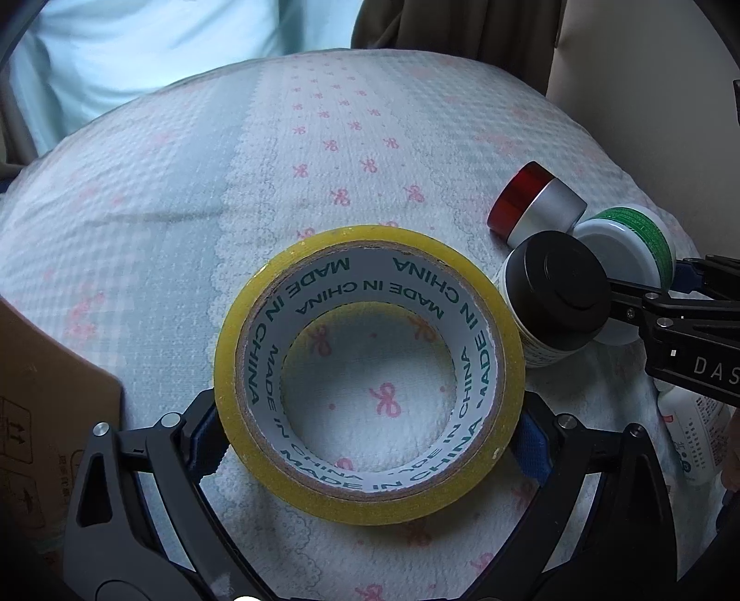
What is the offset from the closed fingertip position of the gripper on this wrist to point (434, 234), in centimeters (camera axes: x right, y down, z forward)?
(3.7, -6.2, 2.6)

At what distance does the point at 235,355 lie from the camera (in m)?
0.077

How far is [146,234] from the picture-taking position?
0.490ft

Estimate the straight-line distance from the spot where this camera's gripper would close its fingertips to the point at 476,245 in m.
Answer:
0.086

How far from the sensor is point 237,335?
0.080m

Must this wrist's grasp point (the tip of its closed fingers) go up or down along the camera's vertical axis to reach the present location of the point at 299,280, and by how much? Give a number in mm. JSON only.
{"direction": "up", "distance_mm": 36}

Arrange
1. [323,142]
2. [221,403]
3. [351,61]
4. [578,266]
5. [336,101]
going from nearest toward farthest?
[221,403]
[578,266]
[323,142]
[336,101]
[351,61]

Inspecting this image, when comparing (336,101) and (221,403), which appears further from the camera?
(336,101)

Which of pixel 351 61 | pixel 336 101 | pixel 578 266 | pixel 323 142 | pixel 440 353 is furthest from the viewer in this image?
pixel 351 61

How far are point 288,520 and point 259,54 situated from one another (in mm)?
924

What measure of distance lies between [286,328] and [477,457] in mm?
77

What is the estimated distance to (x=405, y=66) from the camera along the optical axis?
0.340 meters

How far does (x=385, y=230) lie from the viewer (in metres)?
0.097

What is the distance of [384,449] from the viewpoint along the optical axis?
0.098m

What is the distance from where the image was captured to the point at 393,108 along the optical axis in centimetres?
24.2

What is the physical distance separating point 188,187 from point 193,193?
0.039 feet

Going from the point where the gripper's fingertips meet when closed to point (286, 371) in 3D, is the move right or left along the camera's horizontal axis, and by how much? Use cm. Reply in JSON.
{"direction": "left", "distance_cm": 3.5}

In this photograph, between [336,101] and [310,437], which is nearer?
[310,437]

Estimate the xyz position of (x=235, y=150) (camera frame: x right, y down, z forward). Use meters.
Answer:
(-0.109, -0.108, 0.196)

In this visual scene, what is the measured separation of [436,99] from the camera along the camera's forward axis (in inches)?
10.47

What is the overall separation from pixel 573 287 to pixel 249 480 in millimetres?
149

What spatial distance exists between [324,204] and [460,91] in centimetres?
27.7

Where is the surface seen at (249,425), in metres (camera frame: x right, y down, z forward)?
(-0.033, 0.040, 0.067)

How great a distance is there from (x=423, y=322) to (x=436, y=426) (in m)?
0.047

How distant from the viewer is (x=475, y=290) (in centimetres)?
8.9

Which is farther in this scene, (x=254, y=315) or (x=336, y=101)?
(x=336, y=101)

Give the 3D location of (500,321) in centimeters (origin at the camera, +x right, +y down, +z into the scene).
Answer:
(4.2, 1.2, 8.4)
